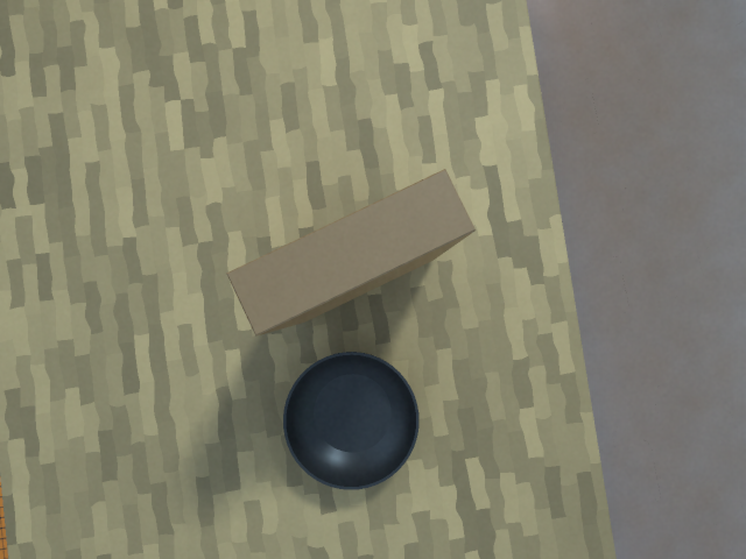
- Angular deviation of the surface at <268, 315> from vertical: 90°
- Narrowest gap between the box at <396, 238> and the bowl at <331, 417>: 3 cm
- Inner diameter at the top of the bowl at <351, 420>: 11 cm
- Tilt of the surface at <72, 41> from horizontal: 0°
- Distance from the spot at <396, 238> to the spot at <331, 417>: 22 cm
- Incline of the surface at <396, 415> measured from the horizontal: 32°
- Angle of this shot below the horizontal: 87°
